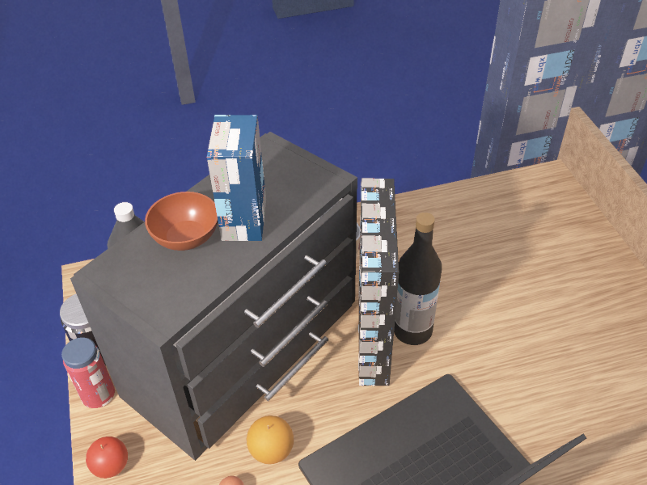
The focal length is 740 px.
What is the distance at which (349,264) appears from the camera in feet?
4.427

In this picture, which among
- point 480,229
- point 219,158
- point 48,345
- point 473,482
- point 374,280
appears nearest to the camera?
point 219,158

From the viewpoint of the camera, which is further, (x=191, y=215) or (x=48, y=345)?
(x=48, y=345)

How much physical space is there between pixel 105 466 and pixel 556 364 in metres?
0.811

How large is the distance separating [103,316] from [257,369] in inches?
11.18

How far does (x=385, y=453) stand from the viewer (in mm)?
1241

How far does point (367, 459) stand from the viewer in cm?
123.4

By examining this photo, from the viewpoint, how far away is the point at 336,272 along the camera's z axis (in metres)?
1.322

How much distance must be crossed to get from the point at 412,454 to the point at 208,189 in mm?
557

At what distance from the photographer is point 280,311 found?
121.8 cm

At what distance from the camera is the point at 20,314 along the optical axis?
254.3cm

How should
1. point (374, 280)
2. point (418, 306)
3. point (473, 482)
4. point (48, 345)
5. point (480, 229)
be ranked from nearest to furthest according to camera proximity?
point (374, 280)
point (473, 482)
point (418, 306)
point (480, 229)
point (48, 345)

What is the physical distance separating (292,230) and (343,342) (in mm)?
341

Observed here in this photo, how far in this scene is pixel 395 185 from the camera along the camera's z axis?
2.950m

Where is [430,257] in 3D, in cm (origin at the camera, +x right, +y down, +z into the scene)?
(18.1, 2.5, 125.4)

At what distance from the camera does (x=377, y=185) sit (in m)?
1.243

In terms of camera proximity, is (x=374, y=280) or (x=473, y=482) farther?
(x=473, y=482)

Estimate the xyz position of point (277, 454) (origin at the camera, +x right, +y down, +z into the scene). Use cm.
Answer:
(-7.4, 34.4, 120.3)

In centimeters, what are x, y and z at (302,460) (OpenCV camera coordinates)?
(-3.4, 36.3, 123.6)

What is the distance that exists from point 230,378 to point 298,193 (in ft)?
1.045

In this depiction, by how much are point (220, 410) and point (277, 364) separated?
14.1 cm

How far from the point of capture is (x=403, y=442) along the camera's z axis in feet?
4.115
